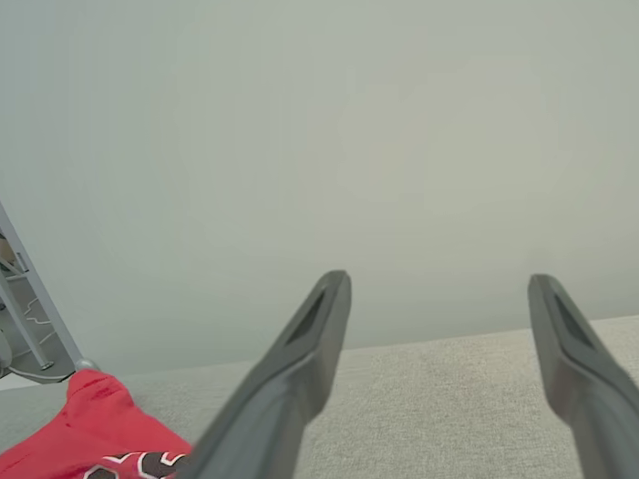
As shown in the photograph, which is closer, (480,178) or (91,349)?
(480,178)

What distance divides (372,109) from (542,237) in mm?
257

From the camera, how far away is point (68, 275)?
2.535 ft

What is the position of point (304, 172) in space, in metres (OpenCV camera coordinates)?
(-0.016, -0.083, 0.576)

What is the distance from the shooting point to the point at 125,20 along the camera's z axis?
0.573 m

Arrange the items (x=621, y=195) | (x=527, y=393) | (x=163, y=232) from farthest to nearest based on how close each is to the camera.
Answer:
(x=163, y=232), (x=621, y=195), (x=527, y=393)

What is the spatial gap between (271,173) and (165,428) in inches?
12.78

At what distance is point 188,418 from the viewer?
384 mm

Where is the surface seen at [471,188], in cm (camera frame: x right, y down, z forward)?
(18.1, -6.1, 51.6)

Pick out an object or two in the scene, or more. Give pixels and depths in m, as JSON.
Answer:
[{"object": "plain pale partition panel", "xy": [424, 99], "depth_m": 0.494}]

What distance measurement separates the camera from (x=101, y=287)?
2.496 feet

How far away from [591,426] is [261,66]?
539 mm

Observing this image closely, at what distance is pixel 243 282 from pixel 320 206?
17.0 centimetres

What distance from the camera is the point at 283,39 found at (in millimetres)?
520

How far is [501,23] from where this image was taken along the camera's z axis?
0.438 meters

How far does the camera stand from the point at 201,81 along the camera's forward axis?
573mm

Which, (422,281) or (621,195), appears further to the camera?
(422,281)

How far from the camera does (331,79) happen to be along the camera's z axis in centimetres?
52.0
